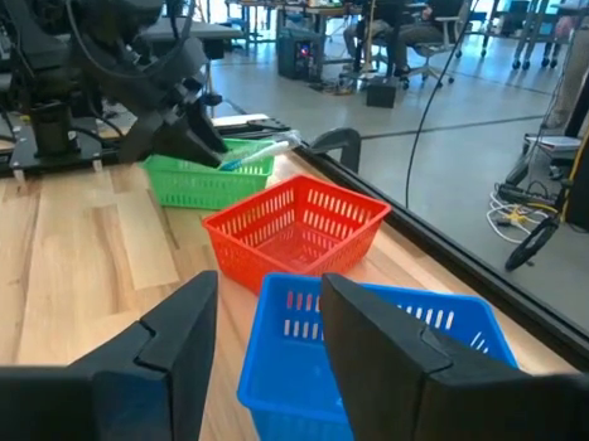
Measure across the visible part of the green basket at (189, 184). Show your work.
Actual size ≈ 13.6 cm
Opposite edges: (151, 182), (265, 183)
Size in the image = √((265 - 151)² + (183 - 182)²) = 114 px
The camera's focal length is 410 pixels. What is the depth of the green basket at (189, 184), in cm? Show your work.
Distance = focal length × actual size / size in the image = 410 × 13.6 / 114 = 48.9 cm
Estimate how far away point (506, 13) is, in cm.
462.5
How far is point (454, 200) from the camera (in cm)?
230.9
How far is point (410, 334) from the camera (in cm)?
7.0
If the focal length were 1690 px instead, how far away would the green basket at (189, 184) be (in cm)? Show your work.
Distance = focal length × actual size / size in the image = 1690 × 13.6 / 114 = 201.6 cm
